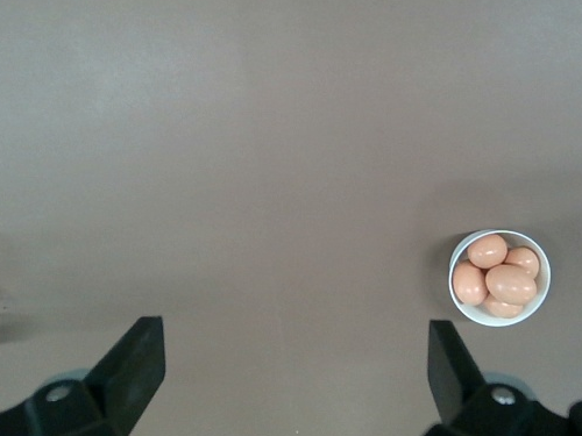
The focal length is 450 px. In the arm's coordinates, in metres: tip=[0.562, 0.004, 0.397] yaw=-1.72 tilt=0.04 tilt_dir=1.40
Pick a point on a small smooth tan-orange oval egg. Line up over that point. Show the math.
Small smooth tan-orange oval egg: pixel (509, 283)
Spot straight below the gripper: (329, 176)
Error right in the picture ≈ 0.202 m
Error up in the picture ≈ -0.111 m
Picture right, in the arm's axes = (cos(yaw), sin(yaw)) = (cos(-1.72), sin(-1.72)) = (-0.149, -0.989)
Picture up, in the arm's axes = (-sin(yaw), cos(yaw)) = (0.989, -0.149)
Move = error right × picture right + error up × picture up = 0.202 × (-0.149, -0.989) + (-0.111) × (0.989, -0.149) = (-0.140, -0.183) m
New position = tip + move = (0.562, 0.004) + (-0.140, -0.183) = (0.422, -0.179) m
Length of the move = √((-0.140)² + (-0.183)²) = 0.230 m
Already lined up (within 0.02 m)? 0.230 ≥ 0.02, so no
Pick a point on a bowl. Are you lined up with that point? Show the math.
Bowl: pixel (478, 314)
Spot straight below the gripper: (329, 176)
Error right in the picture ≈ 0.179 m
Error up in the picture ≈ -0.162 m
Picture right, in the arm's axes = (cos(yaw), sin(yaw)) = (cos(-1.72), sin(-1.72)) = (-0.149, -0.989)
Picture up, in the arm's axes = (-sin(yaw), cos(yaw)) = (0.989, -0.149)
Move = error right × picture right + error up × picture up = 0.179 × (-0.149, -0.989) + (-0.162) × (0.989, -0.149) = (-0.187, -0.153) m
New position = tip + move = (0.562, 0.004) + (-0.187, -0.153) = (0.375, -0.149) m
Length of the move = √((-0.187)² + (-0.153)²) = 0.242 m
Lined up (within 0.02 m)? 0.242 ≥ 0.02, so no
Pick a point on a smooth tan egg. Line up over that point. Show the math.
Smooth tan egg: pixel (485, 251)
Spot straight below the gripper: (329, 176)
Error right in the picture ≈ 0.181 m
Error up in the picture ≈ -0.082 m
Picture right, in the arm's axes = (cos(yaw), sin(yaw)) = (cos(-1.72), sin(-1.72)) = (-0.149, -0.989)
Picture up, in the arm's axes = (-sin(yaw), cos(yaw)) = (0.989, -0.149)
Move = error right × picture right + error up × picture up = 0.181 × (-0.149, -0.989) + (-0.082) × (0.989, -0.149) = (-0.108, -0.167) m
New position = tip + move = (0.562, 0.004) + (-0.108, -0.167) = (0.454, -0.163) m
Length of the move = √((-0.108)² + (-0.167)²) = 0.199 m
Already lined up (within 0.02 m)? 0.199 ≥ 0.02, so no
